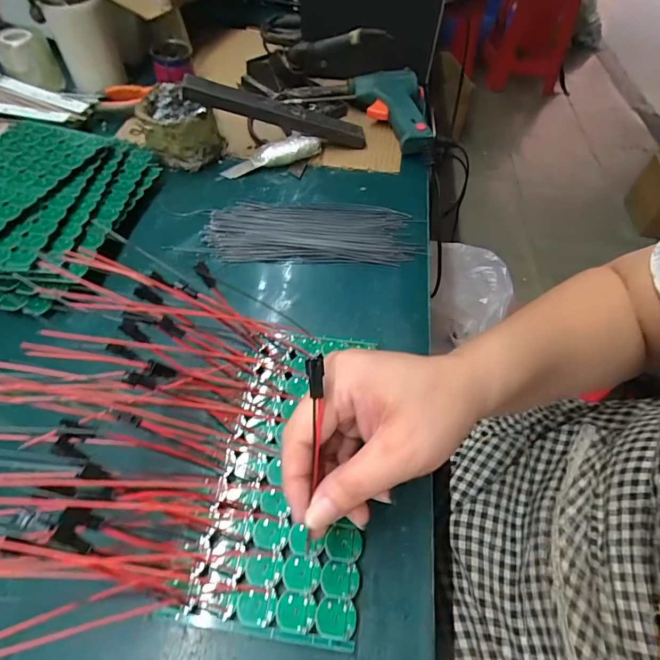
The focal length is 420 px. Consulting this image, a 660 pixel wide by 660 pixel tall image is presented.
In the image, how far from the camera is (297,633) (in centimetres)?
22.2

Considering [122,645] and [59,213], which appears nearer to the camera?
[122,645]

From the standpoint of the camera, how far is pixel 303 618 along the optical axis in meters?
0.226

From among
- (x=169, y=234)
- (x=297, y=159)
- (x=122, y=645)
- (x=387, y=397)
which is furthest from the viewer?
(x=297, y=159)

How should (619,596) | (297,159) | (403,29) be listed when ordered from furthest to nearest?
(403,29) > (297,159) > (619,596)

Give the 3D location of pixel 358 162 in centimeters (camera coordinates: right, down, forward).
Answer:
(3.5, -20.5, 50.7)

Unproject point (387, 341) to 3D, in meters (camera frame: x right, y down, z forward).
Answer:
(0.048, 0.010, 0.344)

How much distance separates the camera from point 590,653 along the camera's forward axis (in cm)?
26.0

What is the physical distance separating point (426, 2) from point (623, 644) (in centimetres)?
77.5

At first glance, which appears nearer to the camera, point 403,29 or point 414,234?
point 414,234

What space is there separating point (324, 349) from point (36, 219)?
0.289 m

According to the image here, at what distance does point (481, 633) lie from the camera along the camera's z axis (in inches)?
12.17

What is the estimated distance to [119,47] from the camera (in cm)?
60.2

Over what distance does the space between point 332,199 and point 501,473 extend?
1.065 feet

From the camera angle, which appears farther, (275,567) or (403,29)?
(403,29)

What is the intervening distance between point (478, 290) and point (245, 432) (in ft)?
1.936

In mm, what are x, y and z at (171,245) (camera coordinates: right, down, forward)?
(-160, -85, 418)

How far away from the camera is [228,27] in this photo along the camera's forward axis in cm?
74.1

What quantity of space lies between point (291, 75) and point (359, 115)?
0.106 m

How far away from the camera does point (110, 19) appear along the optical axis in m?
0.573

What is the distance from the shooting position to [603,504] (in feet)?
0.981

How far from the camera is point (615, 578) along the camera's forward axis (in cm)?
26.3

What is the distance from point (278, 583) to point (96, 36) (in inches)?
26.67
